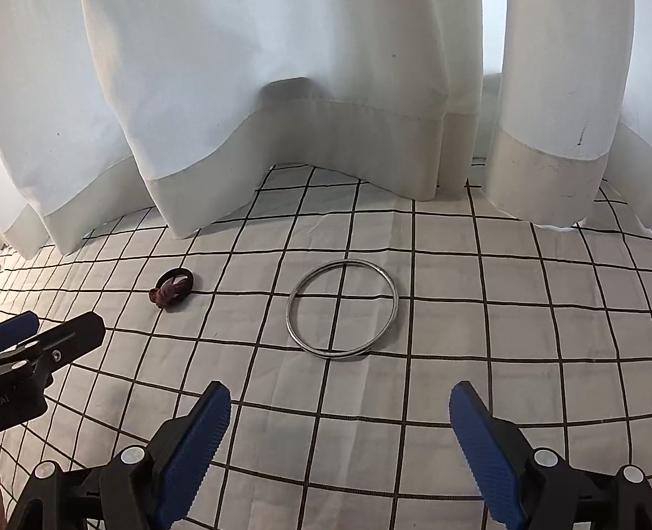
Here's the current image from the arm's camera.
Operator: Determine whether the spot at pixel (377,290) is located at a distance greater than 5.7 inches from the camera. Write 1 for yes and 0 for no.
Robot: 1
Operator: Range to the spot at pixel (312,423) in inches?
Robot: 6.6 inches
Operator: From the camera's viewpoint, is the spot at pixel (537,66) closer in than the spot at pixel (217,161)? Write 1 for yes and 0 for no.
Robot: 1
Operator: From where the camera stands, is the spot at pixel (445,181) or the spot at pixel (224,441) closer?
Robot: The spot at pixel (224,441)
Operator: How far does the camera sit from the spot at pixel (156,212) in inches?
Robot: 13.3 inches
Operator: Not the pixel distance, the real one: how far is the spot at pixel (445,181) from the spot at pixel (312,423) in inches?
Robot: 8.0 inches
